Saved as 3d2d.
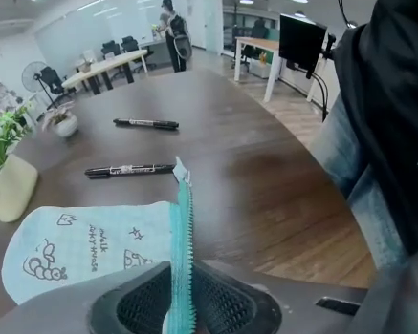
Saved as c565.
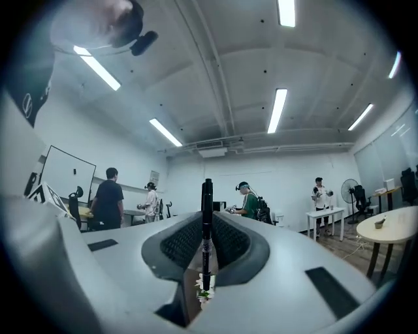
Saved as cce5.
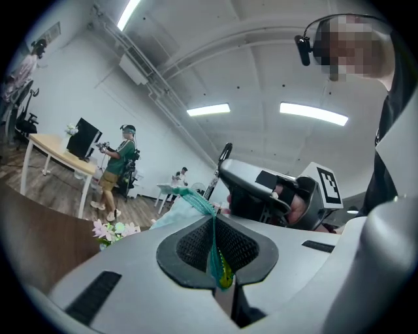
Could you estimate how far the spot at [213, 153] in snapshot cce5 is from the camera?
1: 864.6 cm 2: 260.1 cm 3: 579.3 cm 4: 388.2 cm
3

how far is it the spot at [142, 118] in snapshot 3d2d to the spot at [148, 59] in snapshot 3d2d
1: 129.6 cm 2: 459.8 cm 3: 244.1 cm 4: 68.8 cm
2

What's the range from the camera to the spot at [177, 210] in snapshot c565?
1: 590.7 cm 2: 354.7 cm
2

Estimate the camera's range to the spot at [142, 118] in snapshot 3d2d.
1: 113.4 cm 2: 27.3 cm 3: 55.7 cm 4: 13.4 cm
2

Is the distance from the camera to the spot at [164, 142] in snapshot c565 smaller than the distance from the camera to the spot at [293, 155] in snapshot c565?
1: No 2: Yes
1

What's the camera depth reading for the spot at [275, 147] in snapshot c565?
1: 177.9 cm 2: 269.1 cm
2

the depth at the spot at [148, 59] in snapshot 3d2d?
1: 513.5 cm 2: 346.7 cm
2

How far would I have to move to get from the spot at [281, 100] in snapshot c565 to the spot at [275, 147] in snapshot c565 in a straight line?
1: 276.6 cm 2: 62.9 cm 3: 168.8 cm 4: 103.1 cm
3

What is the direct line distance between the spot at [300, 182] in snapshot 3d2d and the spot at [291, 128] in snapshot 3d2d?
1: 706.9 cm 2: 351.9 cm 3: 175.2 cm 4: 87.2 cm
3

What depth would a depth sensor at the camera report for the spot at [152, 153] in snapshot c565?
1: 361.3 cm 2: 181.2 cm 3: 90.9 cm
1

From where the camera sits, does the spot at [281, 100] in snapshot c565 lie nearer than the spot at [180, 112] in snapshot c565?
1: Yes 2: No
1

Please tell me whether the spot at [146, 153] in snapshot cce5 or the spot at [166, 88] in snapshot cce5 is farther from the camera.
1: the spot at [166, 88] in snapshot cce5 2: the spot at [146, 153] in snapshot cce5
2

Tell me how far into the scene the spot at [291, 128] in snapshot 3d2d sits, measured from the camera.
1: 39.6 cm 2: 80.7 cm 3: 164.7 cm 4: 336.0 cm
3

